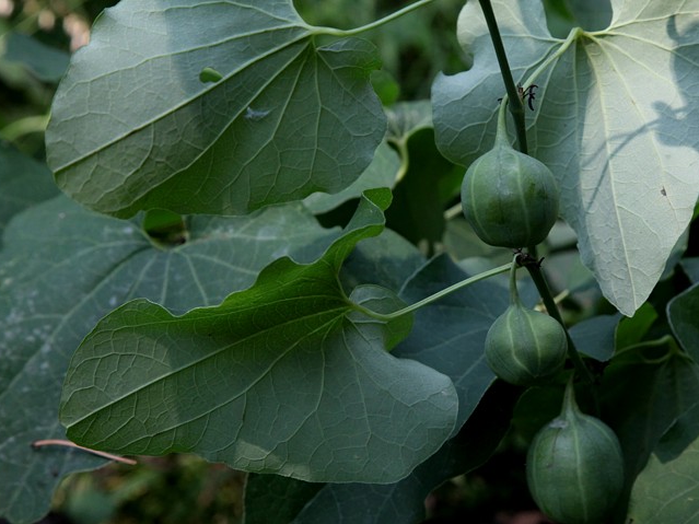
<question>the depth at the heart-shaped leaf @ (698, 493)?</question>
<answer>34.9cm.</answer>
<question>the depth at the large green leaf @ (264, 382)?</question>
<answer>33.0cm.</answer>
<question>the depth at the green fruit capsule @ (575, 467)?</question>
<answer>33.7cm.</answer>
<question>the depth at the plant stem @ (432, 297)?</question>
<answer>33.4cm.</answer>
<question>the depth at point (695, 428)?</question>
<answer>35.9cm.</answer>
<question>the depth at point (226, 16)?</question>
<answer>33.0cm.</answer>
